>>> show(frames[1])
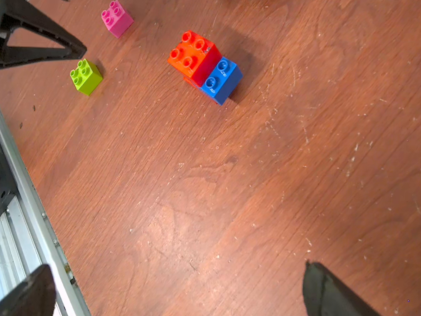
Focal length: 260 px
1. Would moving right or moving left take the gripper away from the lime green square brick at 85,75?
Right
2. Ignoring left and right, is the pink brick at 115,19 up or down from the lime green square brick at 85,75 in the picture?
Up
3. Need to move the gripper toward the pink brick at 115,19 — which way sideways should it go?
Left
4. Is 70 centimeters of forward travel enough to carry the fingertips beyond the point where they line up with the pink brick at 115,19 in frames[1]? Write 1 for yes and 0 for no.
1
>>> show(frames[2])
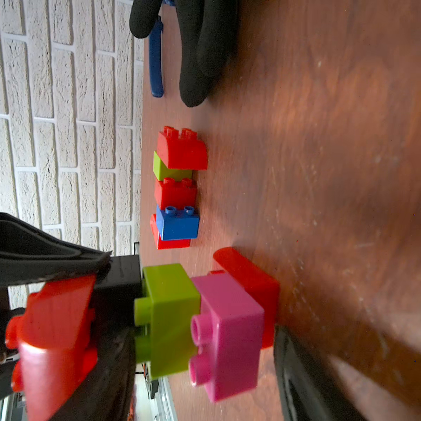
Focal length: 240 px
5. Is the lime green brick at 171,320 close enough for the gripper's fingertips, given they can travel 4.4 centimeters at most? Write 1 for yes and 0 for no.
1
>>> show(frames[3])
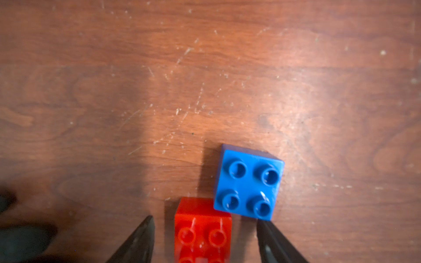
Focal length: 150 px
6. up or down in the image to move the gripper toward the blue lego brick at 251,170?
Up
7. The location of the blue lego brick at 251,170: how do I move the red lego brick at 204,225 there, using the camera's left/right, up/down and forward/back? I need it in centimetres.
Right: 2.5 centimeters, up: 3.0 centimeters, back: 0.5 centimeters
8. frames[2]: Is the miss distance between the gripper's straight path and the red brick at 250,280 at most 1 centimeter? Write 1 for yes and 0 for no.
0
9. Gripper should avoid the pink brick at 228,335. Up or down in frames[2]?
Down
